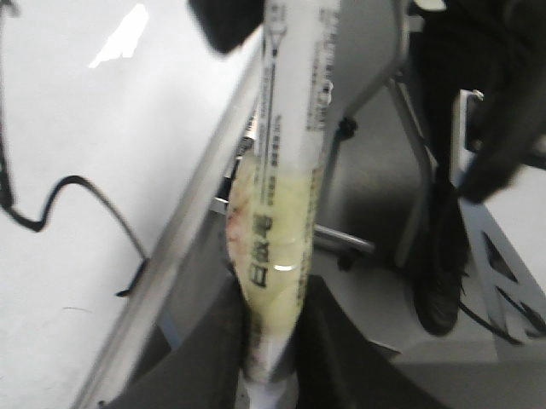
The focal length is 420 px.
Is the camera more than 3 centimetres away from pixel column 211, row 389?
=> yes
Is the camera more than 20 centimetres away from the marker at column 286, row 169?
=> no
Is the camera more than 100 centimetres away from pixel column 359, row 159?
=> yes
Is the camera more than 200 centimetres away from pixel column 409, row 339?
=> no
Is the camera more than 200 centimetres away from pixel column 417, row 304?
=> no
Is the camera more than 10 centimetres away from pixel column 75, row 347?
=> yes
